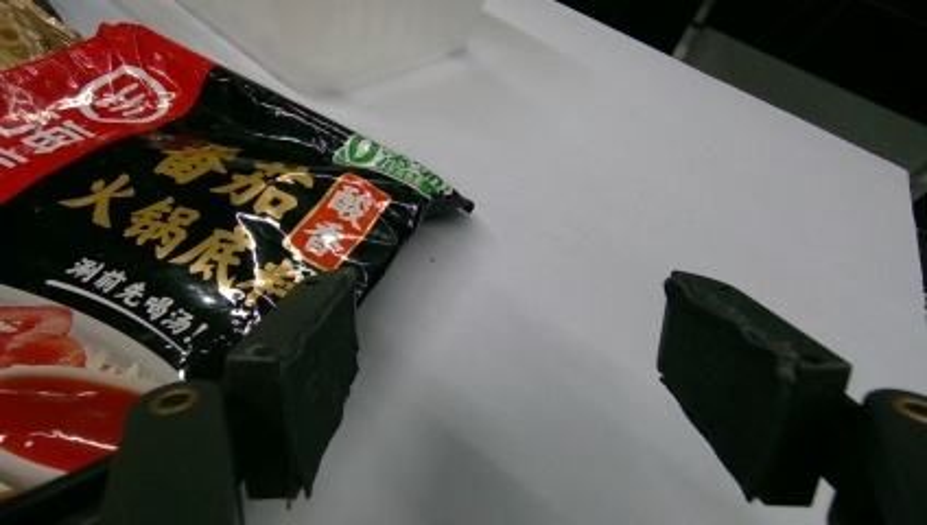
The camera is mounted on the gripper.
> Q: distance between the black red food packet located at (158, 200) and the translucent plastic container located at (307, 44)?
106 millimeters.
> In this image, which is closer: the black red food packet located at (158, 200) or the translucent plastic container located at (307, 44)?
The black red food packet.
